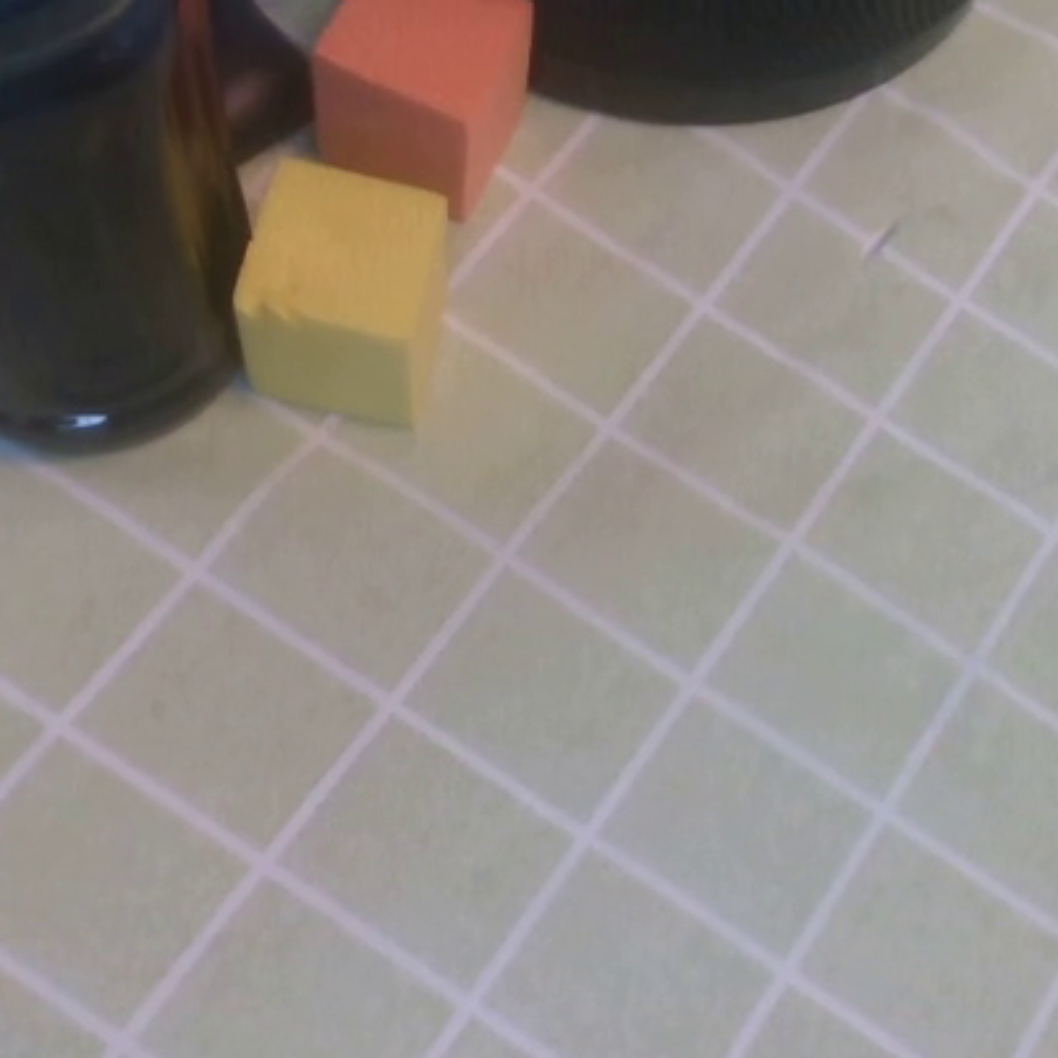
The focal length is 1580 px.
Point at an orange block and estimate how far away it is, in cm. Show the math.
Position in the image: (417, 77)
Edges: (318, 109), (519, 109)
Size in pixels = 519 − 318 = 201 px
True size ≈ 4.6 cm
Depth = focal length × true size / size in pixels = 1580 × 4.6 / 201 = 36.2 cm
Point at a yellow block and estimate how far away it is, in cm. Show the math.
Position in the image: (341, 289)
Edges: (317, 406), (369, 179)
Size in pixels = √((369 − 317)² + (406 − 179)²) = 233 px
True size ≈ 4.9 cm
Depth = focal length × true size / size in pixels = 1580 × 4.9 / 233 = 33.2 cm
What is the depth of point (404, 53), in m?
0.341
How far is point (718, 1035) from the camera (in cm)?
31.8
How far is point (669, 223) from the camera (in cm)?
38.4
